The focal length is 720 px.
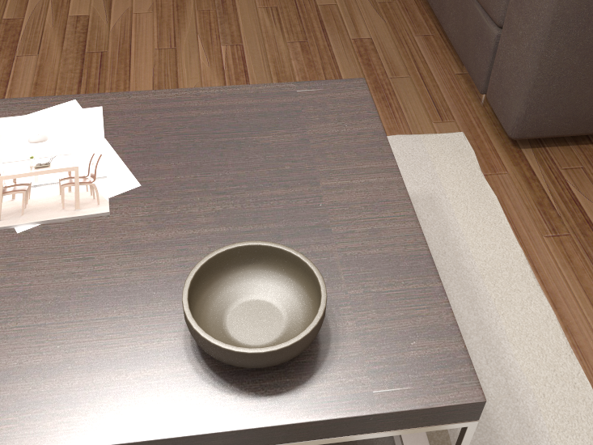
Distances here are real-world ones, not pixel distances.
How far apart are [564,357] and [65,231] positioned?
48.5 inches

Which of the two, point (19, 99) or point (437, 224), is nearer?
point (19, 99)

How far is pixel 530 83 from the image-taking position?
7.09ft

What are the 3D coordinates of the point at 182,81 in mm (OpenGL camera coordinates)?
(-415, 514, -2611)

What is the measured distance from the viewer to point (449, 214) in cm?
214

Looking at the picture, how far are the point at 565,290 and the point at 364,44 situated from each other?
133 centimetres

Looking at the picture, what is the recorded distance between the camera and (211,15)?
116 inches

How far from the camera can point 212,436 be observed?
101 centimetres

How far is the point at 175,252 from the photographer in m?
1.25

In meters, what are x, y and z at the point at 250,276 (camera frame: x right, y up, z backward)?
(-0.08, -0.09, -1.18)

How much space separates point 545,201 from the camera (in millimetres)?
2206

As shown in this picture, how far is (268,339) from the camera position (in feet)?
3.65

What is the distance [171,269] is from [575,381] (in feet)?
3.52

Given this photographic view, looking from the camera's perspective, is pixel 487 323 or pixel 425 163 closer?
pixel 487 323

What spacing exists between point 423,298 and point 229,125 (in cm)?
58

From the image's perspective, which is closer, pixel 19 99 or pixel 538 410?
pixel 19 99

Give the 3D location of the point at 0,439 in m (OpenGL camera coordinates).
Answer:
(-0.41, -0.30, -0.99)

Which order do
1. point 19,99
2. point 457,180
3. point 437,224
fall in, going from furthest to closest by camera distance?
point 457,180, point 437,224, point 19,99

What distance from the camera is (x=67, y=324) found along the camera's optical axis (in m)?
1.13

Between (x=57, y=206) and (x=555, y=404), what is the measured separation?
47.3 inches

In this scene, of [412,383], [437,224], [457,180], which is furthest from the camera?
[457,180]

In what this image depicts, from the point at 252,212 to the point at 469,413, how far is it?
0.52 meters

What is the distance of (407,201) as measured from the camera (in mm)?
1361
